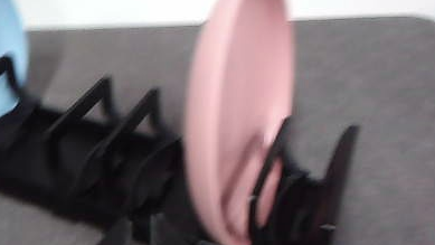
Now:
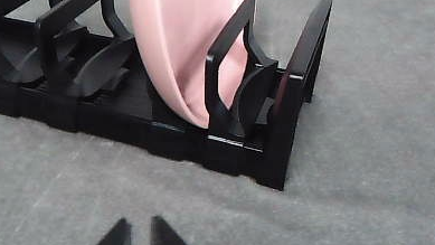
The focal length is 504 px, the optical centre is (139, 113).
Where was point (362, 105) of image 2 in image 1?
[385, 214]
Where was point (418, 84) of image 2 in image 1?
out of view
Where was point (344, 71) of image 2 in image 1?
[368, 172]
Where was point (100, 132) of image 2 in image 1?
hidden
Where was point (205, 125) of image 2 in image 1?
out of view
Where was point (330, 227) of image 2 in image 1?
out of view
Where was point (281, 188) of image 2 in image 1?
out of view
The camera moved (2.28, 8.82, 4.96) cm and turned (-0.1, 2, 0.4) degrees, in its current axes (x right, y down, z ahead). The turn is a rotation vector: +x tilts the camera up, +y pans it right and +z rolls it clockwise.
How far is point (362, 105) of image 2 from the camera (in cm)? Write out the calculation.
In image 1: (385, 214)
Lens distortion: small
Corrected for the turn = (385, 214) rotated by (0.1, -2, -0.4) degrees = (364, 210)
Disparity in y = 210 - 105 = 105 px
Pixels from centre = 210 - 113 = 97 px
Depth = (focal length × move down - pixels from centre × move ahead) / disparity = (504 × 8.82 - 97 × 4.96) / 105 = (4445.28 - 481.12) / 105 = 3964.16 / 105 = 37.8 cm
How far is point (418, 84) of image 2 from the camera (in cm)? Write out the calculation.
In image 1: out of view, so can't triangulate
Depth ≈ 40.7 cm
